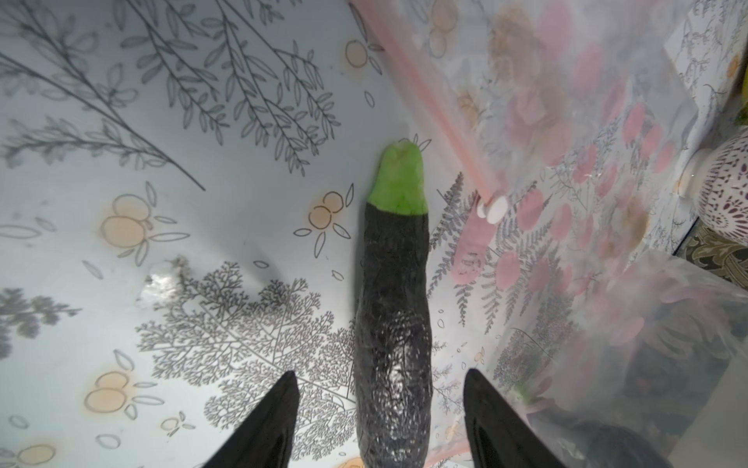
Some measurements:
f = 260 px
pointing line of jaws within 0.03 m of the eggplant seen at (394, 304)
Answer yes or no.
Yes.

